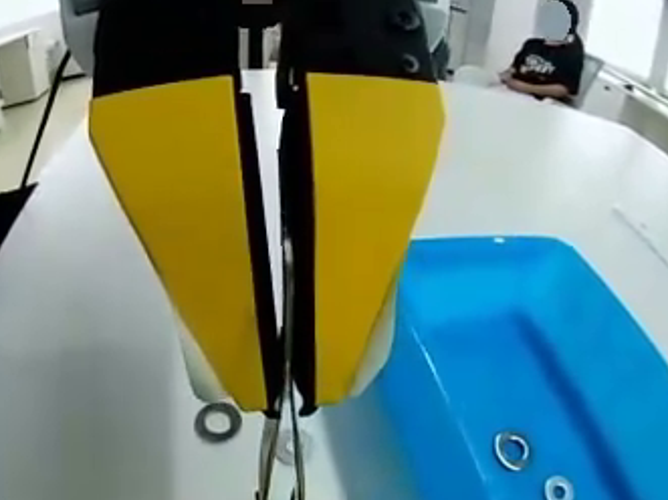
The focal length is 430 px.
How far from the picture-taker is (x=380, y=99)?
5.9cm

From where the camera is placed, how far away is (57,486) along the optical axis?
0.391 ft

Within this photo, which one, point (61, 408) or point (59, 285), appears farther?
point (59, 285)

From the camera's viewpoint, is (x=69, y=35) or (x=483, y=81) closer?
(x=69, y=35)

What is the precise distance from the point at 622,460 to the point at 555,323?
3.25 inches

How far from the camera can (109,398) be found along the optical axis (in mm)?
158

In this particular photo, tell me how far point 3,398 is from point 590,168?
0.645m

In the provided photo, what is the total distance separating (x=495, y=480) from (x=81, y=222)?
29.5 centimetres

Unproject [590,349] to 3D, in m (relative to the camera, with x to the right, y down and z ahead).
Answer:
(0.130, 0.044, 0.183)

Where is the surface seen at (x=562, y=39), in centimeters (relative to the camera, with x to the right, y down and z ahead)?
(123.7, -117.6, 186.4)

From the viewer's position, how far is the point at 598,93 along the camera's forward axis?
8.132ft

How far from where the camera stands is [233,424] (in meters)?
0.157

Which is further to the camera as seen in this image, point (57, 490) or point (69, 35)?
point (57, 490)

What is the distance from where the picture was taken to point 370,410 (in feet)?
0.563

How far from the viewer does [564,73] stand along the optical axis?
74.27 inches

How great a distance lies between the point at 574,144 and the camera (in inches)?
22.92

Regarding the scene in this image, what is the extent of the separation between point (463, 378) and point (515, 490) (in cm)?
6.1
